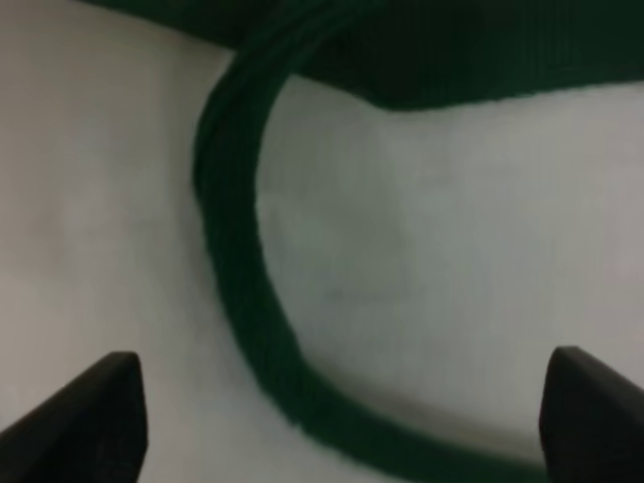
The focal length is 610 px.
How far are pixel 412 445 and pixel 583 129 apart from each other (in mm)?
113

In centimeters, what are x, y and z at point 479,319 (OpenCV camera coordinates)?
(5.0, 2.6, 19.4)

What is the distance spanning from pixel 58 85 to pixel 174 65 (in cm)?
3.4

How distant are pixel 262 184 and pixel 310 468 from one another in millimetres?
98

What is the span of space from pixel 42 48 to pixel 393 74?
0.10m

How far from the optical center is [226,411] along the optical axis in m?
0.21

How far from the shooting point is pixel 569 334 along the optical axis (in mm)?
194

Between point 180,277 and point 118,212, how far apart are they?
27mm

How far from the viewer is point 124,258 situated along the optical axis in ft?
0.63

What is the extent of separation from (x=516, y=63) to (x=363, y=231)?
0.06m

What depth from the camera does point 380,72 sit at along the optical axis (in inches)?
6.62

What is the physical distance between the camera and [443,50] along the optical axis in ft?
0.54

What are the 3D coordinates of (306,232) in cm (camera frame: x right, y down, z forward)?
(-0.4, -0.2, 18.8)

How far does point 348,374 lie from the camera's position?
0.655ft

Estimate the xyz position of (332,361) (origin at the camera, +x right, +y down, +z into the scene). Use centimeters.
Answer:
(0.4, 4.0, 19.9)

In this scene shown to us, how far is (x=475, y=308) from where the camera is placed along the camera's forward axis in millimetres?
193

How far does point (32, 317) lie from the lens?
0.20 meters

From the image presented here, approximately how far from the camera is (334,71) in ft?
0.56
